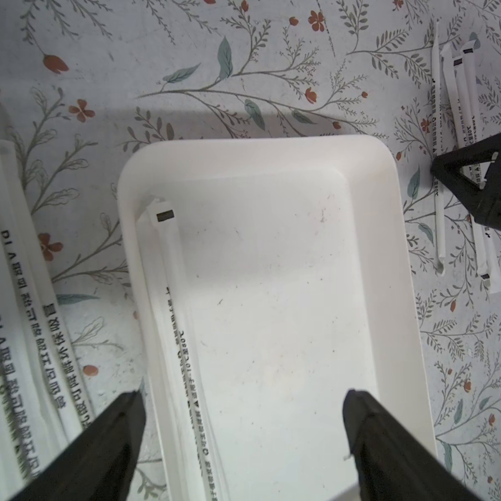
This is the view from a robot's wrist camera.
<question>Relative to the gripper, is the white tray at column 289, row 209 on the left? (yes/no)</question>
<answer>No.</answer>
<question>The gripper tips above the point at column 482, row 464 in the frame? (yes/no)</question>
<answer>Yes.</answer>
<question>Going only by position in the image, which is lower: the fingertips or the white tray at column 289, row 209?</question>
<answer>The fingertips.</answer>
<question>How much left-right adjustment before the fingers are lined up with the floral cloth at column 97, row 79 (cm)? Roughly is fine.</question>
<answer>9cm left.</answer>
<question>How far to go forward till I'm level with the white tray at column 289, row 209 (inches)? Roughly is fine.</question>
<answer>5in.</answer>
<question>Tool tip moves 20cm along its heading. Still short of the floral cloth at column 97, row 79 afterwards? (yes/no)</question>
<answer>No.</answer>
